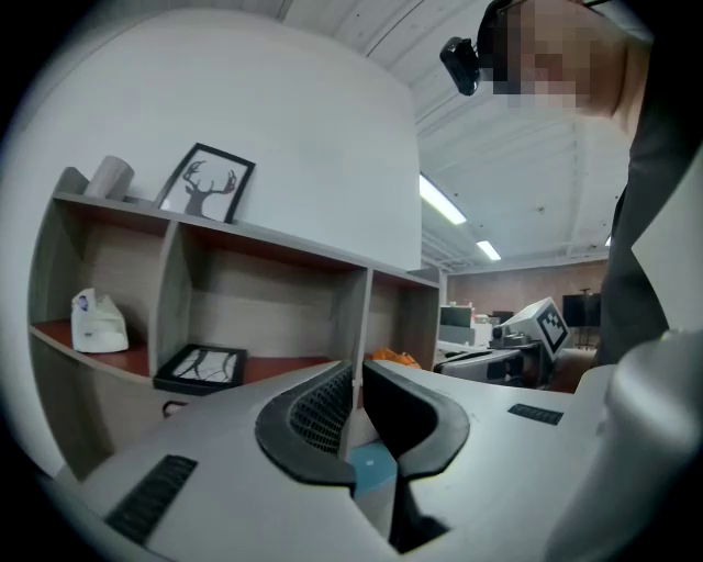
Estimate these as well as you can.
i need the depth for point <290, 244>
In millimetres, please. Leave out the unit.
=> 226
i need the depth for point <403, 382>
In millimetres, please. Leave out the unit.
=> 78
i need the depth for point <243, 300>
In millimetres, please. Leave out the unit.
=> 292
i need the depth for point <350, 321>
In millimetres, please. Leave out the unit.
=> 314
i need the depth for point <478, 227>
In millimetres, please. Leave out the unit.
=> 2782
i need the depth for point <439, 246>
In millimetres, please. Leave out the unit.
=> 3788
